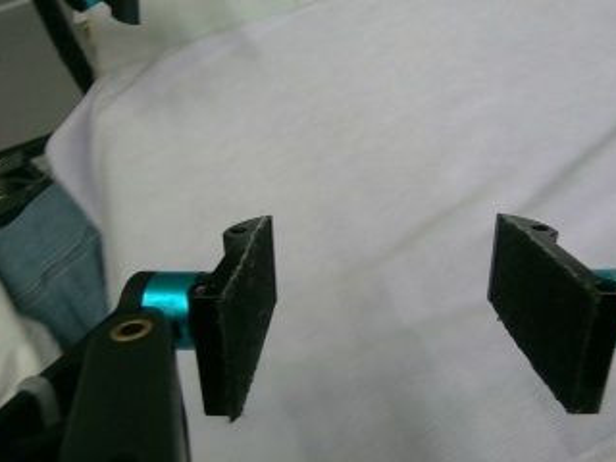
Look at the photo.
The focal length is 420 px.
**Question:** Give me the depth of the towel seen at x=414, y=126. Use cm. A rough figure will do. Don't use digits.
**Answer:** Twenty-three centimetres

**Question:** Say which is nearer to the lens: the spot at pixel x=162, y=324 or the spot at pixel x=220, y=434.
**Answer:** The spot at pixel x=162, y=324

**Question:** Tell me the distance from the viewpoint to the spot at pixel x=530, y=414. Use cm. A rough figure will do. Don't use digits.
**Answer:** Fourteen centimetres

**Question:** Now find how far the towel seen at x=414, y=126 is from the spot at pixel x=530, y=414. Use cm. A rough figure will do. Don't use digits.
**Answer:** Sixteen centimetres

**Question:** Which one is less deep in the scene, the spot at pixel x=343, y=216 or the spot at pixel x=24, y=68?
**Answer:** The spot at pixel x=343, y=216

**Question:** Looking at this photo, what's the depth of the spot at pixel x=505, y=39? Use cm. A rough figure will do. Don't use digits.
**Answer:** Twenty-seven centimetres

